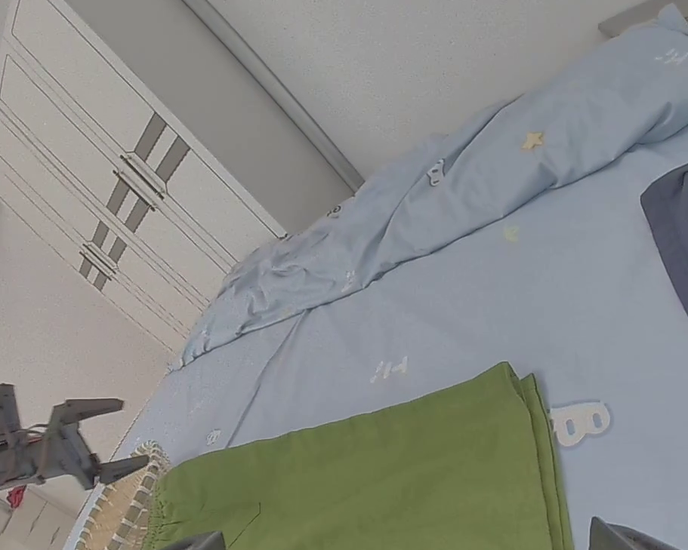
further back: pixel 128,322 or pixel 655,118: pixel 128,322
front-most of pixel 312,442, pixel 464,188: pixel 312,442
pixel 513,135 z-depth: 21in
camera-nearest of pixel 223,118 and pixel 187,485: pixel 187,485
